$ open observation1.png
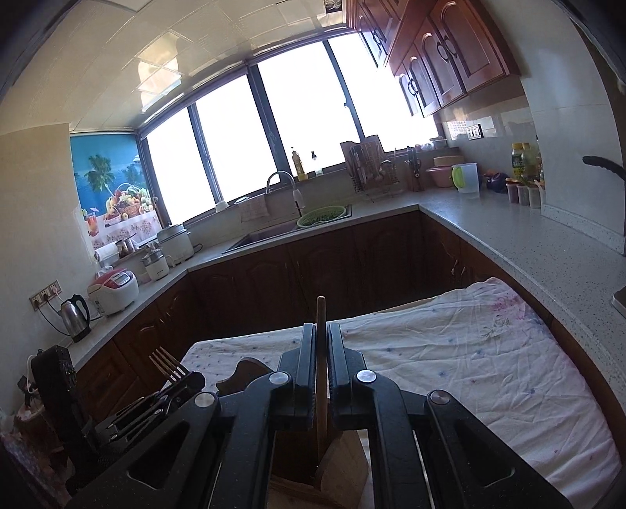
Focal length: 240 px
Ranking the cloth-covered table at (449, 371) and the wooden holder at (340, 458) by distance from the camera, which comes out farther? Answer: cloth-covered table
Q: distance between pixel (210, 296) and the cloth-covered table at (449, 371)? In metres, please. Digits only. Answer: 1.47
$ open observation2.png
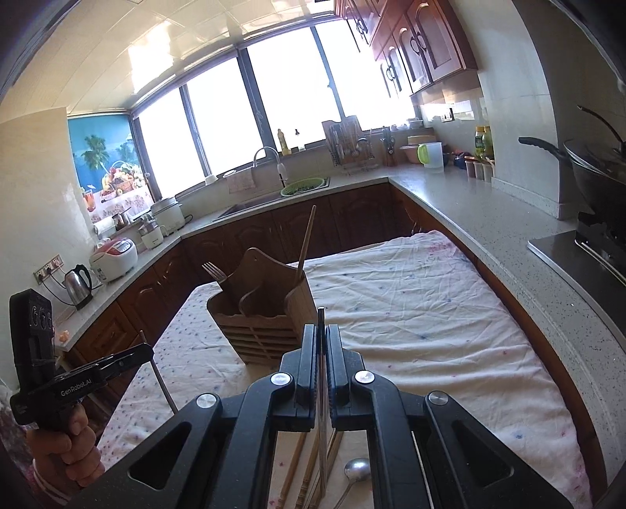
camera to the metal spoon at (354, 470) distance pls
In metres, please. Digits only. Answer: 0.20
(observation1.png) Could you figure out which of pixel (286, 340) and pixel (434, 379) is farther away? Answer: pixel (286, 340)
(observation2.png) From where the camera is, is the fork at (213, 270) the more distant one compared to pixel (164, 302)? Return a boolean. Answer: False
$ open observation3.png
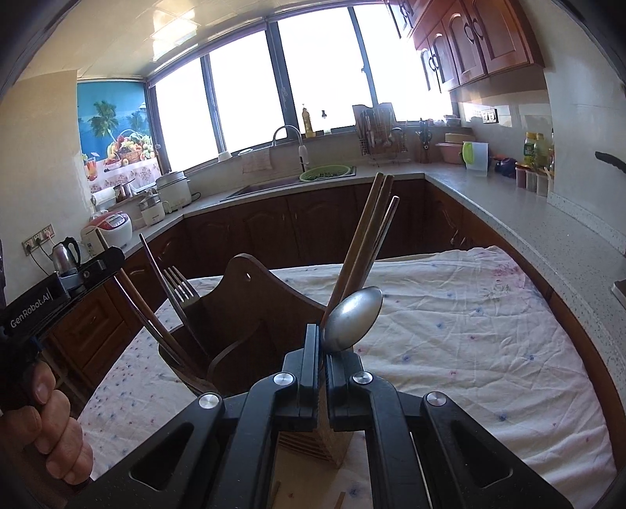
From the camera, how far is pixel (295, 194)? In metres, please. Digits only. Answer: 1.19
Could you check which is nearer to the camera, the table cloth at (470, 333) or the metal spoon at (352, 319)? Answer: metal spoon
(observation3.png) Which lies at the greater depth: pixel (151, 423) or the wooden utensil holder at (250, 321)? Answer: pixel (151, 423)
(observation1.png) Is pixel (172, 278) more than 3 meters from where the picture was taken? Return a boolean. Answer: False
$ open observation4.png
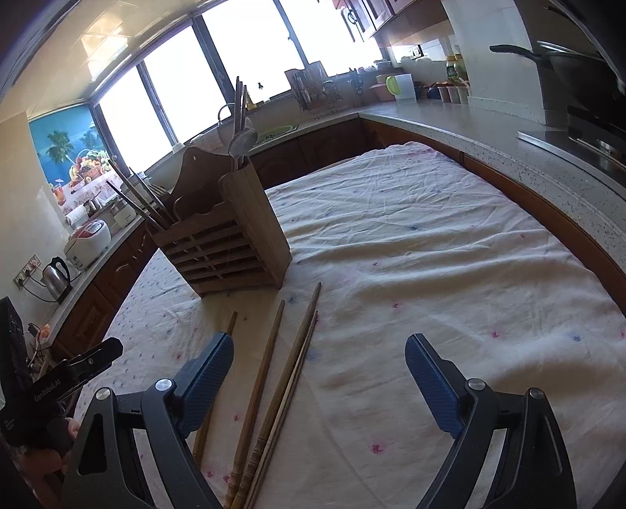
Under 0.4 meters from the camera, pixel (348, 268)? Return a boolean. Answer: True
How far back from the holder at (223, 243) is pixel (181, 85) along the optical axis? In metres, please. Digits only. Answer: 1.12
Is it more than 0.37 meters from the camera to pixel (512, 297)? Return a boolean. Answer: False
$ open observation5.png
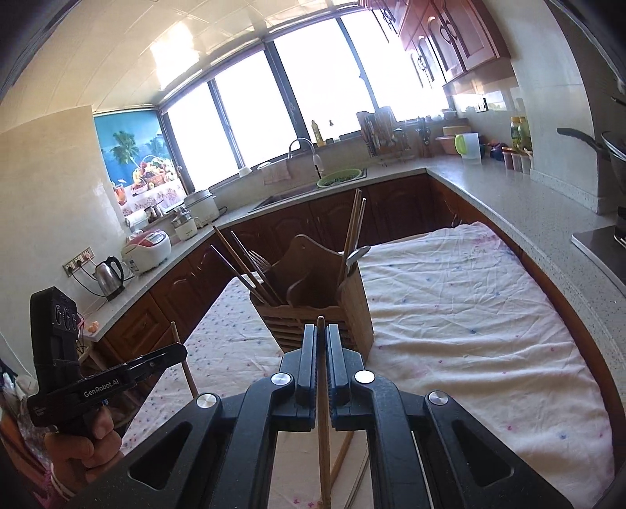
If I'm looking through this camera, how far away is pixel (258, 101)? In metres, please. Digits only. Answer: 1.74
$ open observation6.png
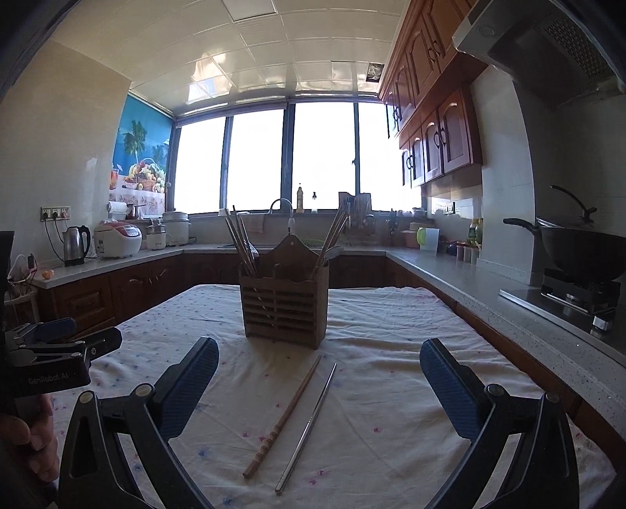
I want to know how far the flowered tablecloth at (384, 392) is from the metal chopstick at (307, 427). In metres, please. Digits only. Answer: 0.11
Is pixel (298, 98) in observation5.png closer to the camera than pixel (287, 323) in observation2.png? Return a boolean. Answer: False
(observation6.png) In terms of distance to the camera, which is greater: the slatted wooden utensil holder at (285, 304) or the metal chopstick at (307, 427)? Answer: slatted wooden utensil holder
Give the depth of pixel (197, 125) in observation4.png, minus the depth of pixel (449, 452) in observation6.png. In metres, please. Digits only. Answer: 1.48
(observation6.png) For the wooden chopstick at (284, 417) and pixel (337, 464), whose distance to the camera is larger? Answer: wooden chopstick at (284, 417)
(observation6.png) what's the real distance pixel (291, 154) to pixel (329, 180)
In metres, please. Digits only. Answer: 0.45
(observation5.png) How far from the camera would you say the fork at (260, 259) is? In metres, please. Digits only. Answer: 0.37
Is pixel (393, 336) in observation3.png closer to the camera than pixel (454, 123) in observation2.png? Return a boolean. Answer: True
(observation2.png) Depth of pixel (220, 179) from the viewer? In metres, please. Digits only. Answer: 1.86
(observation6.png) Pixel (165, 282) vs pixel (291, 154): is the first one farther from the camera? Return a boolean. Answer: False
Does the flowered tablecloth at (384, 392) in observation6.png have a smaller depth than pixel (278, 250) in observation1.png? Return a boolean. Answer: True
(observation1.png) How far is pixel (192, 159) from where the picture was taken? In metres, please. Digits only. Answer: 1.84
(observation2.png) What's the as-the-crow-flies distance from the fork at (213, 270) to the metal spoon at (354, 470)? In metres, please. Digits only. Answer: 0.35
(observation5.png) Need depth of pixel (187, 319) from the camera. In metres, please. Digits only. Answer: 1.23
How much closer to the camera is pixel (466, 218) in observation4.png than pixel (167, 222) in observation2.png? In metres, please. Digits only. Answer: 1.43
